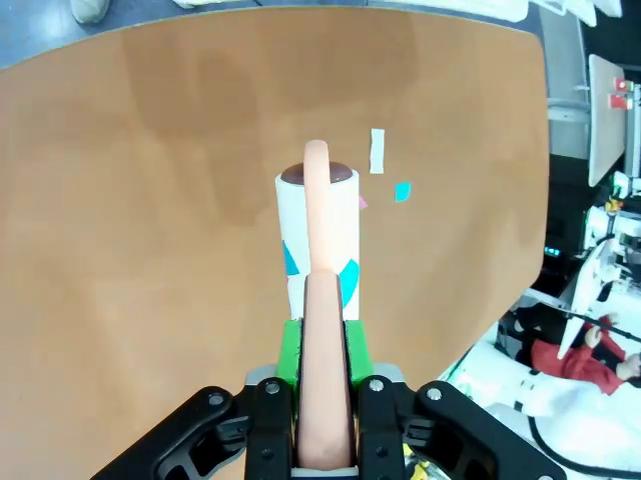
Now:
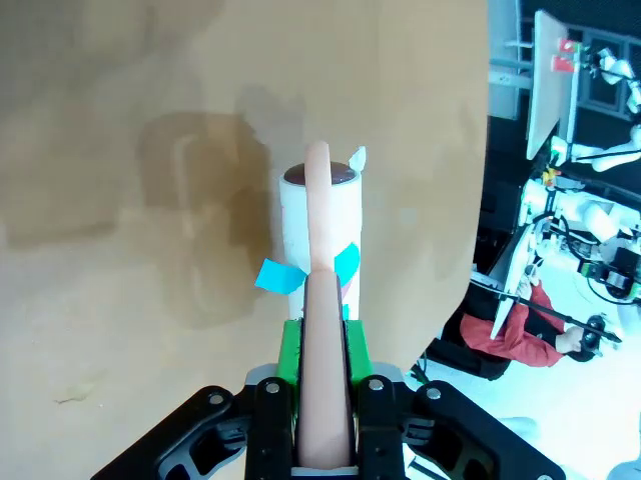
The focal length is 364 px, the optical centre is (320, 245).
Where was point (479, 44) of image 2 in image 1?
[539, 81]
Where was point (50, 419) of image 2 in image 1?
hidden
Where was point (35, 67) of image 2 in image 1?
[371, 60]
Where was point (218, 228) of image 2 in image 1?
[422, 150]
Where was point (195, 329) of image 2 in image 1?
[406, 199]
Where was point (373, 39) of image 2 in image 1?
[481, 75]
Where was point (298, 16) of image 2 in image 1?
[452, 61]
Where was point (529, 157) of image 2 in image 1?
[591, 184]
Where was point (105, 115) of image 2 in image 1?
[391, 87]
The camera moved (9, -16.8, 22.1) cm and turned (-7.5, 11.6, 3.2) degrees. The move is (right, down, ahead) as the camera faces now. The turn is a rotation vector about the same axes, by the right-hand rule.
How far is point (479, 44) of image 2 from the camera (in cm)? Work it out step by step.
Same point in image 1: (539, 81)
Lens distortion: too large to triangulate
Depth ≈ 41.7 cm
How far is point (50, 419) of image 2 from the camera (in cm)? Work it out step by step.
Same point in image 1: hidden, so can't triangulate
Depth ≈ 14.5 cm
